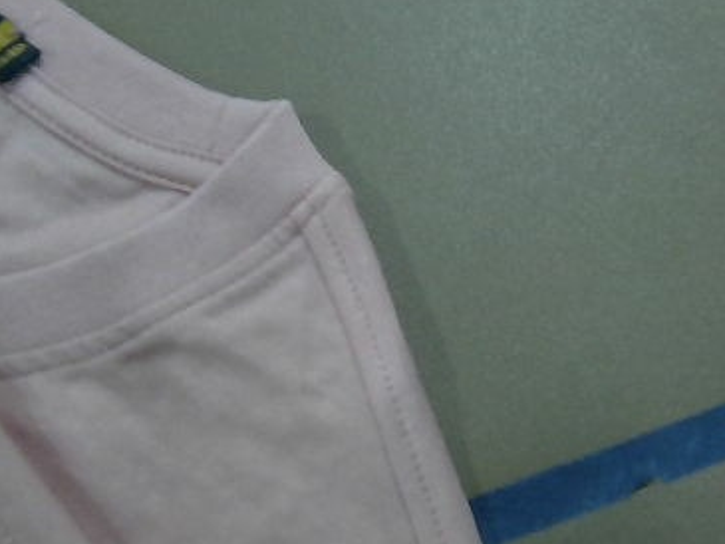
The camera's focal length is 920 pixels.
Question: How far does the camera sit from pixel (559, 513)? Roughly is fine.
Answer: 6 inches

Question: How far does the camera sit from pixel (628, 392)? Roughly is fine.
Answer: 7 inches

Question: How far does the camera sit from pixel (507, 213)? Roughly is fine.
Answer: 7 inches

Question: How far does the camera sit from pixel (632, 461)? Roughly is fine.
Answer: 7 inches

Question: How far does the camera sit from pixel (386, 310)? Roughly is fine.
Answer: 7 inches

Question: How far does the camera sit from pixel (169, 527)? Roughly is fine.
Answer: 7 inches

